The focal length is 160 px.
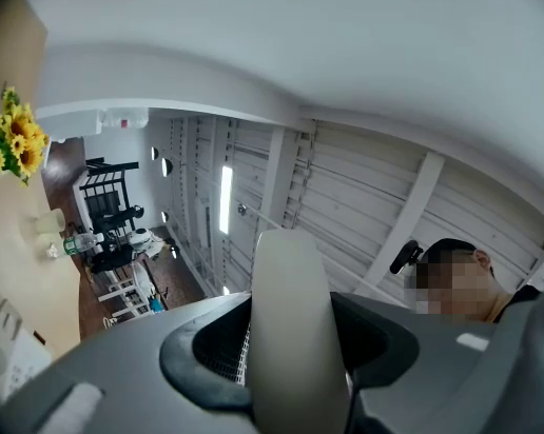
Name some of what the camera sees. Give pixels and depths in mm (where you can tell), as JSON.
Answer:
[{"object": "handset", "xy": [288, 300], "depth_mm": 95}, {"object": "sunflowers", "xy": [7, 144]}]

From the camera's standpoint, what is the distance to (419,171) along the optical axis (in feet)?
3.787

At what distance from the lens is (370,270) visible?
4.930ft

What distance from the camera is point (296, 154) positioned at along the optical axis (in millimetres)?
2108

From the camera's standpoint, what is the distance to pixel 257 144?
2619mm

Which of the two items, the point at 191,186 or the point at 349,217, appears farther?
the point at 191,186

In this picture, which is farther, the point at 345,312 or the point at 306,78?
the point at 306,78

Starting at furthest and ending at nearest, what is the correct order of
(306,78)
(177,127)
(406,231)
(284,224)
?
(177,127), (284,224), (406,231), (306,78)

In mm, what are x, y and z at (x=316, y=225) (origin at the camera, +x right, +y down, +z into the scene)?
(627, 125, 2169)

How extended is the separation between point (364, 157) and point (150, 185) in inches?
240.62

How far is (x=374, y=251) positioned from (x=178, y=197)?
5.765 m

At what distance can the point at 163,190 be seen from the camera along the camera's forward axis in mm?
5176

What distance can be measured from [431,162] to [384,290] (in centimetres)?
152.9

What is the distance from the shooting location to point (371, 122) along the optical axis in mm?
1073

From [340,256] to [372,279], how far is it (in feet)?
1.836

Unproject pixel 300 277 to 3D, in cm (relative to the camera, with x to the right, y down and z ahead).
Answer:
(1.9, 4.1, 10.2)

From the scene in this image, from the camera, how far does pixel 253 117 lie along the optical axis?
130.6 cm

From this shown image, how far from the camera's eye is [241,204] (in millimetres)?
2384
